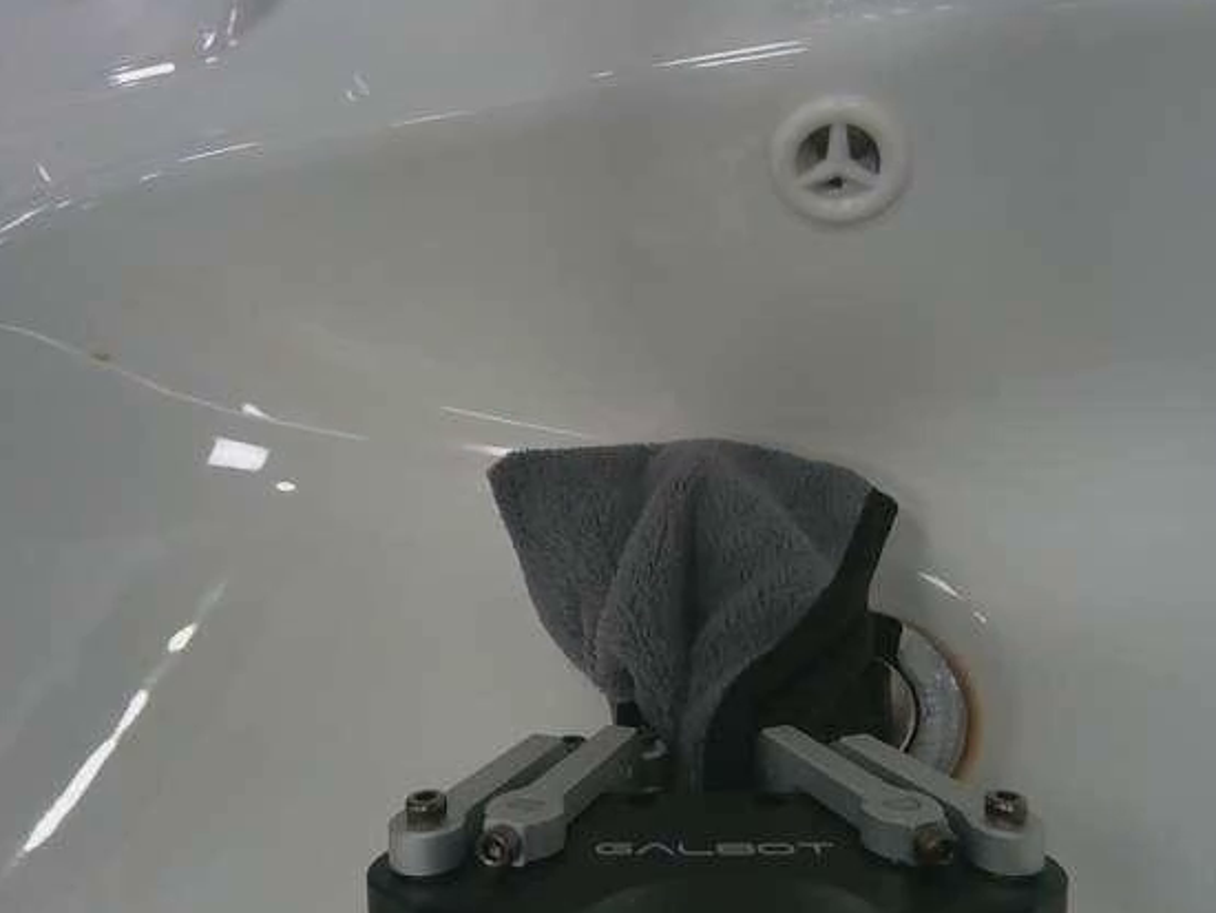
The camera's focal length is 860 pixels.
A gripper closing on the drain near (836, 153) needs an opening of about 3 cm.
From where the picture was taken, the drain near (836, 153) is about 17 cm away.
